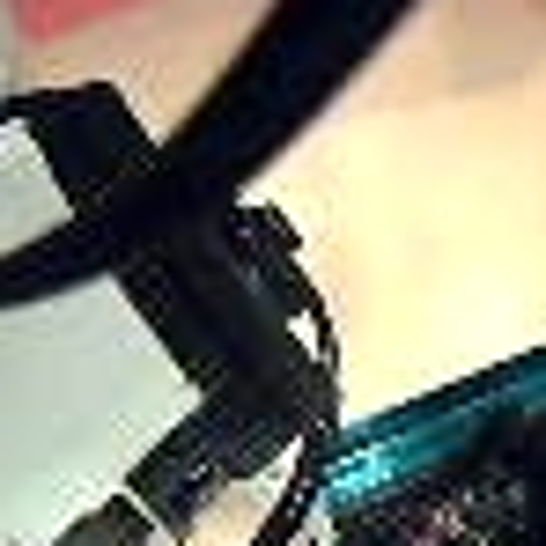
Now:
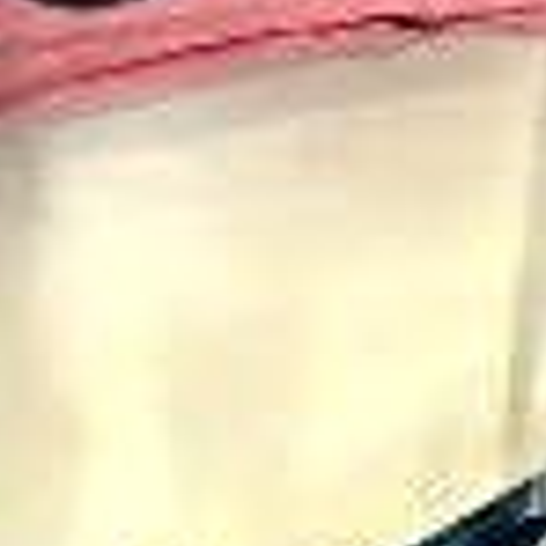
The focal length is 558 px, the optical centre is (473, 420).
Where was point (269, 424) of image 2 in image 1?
[314, 205]
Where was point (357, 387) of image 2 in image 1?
[405, 174]
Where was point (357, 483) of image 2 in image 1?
[419, 282]
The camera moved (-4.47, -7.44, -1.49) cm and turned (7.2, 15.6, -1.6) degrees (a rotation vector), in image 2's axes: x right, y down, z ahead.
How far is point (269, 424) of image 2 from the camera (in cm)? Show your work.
Match in image 1: (314, 205)
Lens distortion: too large to triangulate
Depth by eye ≈ 24.1 cm
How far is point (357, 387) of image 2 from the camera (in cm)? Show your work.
Match in image 1: (405, 174)
Lens distortion: too large to triangulate
Depth by eye ≈ 27.1 cm
